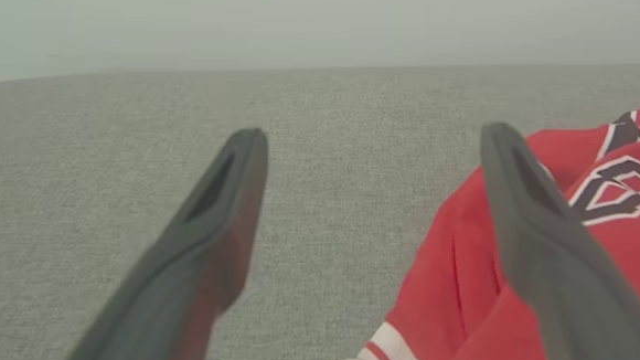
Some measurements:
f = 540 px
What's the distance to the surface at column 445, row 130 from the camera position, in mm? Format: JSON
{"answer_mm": 359}

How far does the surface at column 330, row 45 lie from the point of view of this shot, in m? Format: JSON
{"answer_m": 0.632}

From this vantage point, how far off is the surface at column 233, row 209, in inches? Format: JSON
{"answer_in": 3.4}

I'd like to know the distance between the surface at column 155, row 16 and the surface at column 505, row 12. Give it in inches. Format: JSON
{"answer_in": 15.9}

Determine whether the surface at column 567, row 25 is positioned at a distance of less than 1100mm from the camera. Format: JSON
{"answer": true}

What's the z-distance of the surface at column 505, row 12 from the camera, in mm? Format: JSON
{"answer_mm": 587}

